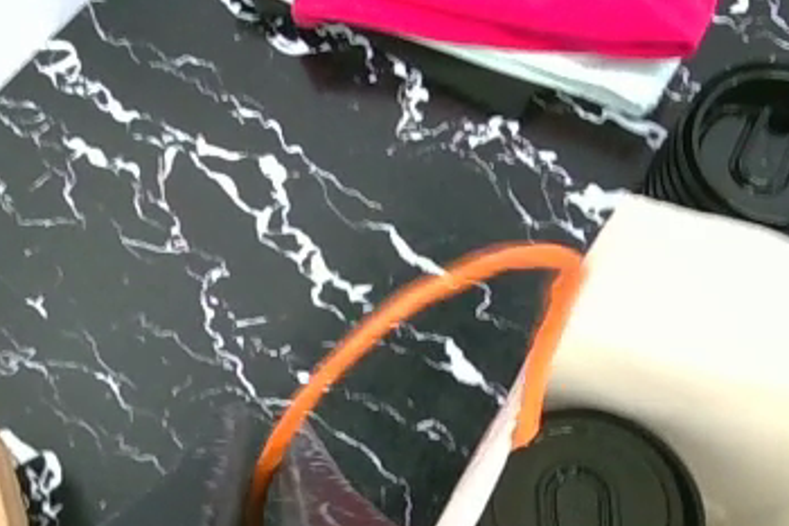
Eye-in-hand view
Q1. Relative to the hand, does the black lid near x=776, y=143 fall on the left or right?
A1. Right.

Q2. What's the approach distance from the fingertips to the black lid near x=776, y=143? Round it.
A2. 10in.

